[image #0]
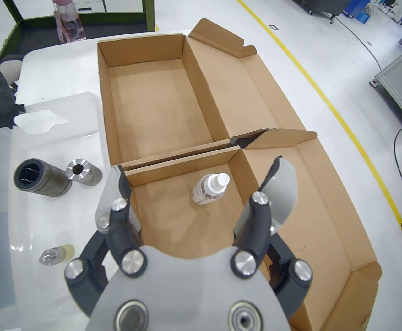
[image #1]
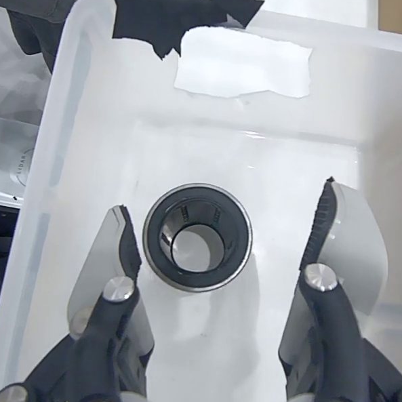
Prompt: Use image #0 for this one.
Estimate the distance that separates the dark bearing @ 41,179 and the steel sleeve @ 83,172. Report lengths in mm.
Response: It comes to 55 millimeters.

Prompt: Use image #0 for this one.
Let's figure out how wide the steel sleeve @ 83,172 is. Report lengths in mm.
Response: It measures about 38 millimeters.

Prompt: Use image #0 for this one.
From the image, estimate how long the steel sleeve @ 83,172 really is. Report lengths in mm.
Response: 60 millimeters, roughly.

